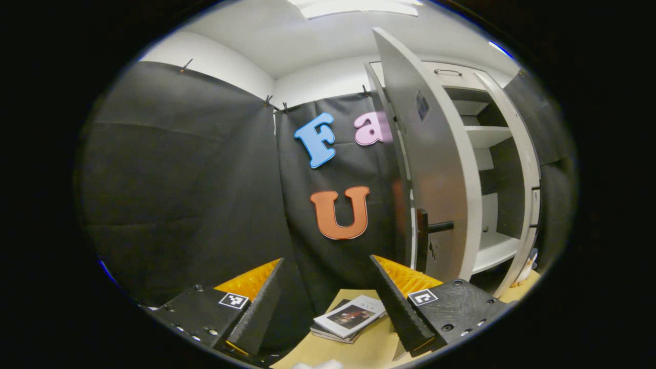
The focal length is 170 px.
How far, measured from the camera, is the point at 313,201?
2.989 feet

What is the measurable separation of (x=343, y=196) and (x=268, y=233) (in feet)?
1.470

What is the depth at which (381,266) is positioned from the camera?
0.117 m

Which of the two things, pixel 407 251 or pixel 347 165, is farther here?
pixel 347 165

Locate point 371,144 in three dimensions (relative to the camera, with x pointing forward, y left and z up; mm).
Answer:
(829, -239, 258)

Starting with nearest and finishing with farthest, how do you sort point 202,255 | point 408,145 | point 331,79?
point 408,145
point 202,255
point 331,79

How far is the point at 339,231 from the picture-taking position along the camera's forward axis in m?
0.867

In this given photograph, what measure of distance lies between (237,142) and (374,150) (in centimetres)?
69.2

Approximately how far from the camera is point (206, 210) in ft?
1.587

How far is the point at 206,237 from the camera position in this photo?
46.1 centimetres

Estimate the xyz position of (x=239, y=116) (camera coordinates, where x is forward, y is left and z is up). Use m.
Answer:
(0.651, 0.432, 0.393)

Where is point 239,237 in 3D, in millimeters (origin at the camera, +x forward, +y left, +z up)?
(593, 373, -245)

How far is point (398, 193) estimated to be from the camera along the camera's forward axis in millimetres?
394

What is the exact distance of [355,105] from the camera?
87.7 centimetres

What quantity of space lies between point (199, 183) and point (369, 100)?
1.018 metres

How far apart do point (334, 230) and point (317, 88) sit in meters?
1.366

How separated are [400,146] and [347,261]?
2.560 ft

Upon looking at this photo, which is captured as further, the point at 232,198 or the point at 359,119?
the point at 359,119

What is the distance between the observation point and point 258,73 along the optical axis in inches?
46.88

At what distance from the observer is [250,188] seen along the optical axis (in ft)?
2.289

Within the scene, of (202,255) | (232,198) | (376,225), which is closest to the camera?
(202,255)

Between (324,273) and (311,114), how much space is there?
1.115m

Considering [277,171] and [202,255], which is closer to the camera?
[202,255]
